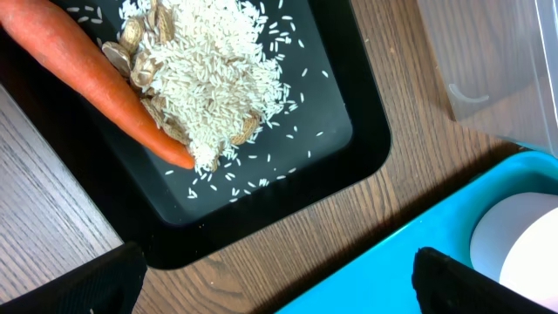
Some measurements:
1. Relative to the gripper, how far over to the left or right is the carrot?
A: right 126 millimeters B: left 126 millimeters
B
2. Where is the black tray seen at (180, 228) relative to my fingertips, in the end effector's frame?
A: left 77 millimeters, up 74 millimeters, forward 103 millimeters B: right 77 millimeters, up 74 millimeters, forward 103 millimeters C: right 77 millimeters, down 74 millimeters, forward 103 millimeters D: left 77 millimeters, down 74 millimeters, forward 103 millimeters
D
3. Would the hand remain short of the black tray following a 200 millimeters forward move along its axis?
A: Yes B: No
B
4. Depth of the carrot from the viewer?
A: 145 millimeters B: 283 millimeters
A
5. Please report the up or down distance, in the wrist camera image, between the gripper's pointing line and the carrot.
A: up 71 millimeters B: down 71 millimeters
A
